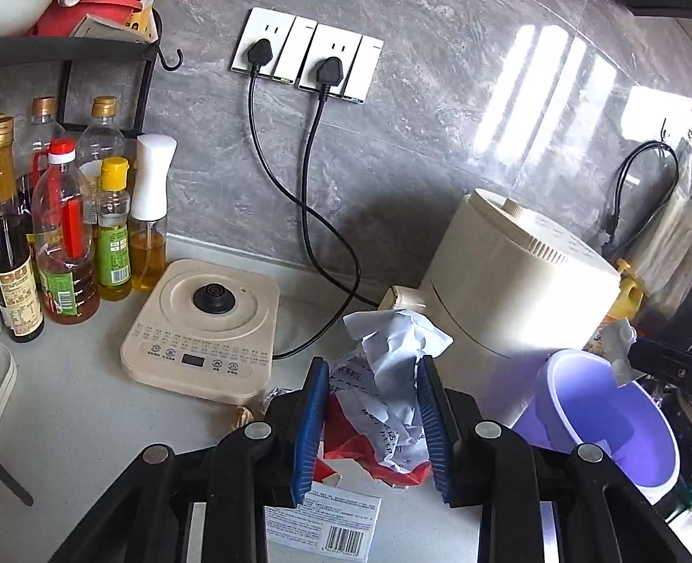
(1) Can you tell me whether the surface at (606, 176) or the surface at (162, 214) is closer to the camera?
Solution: the surface at (162, 214)
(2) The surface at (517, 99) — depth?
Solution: 40.2 cm
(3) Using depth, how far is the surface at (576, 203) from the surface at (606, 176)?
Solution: 8.5 cm
